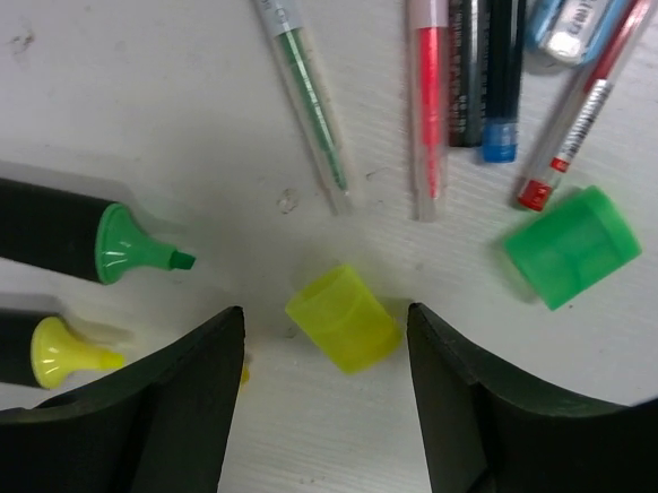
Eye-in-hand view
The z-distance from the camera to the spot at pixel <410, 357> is 0.14m.
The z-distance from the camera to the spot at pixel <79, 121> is 0.14m.
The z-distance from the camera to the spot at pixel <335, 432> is 0.17m.
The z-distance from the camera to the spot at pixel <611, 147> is 0.13m.
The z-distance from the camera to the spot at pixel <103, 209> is 0.14m.
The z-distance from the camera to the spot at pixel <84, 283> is 0.16m.
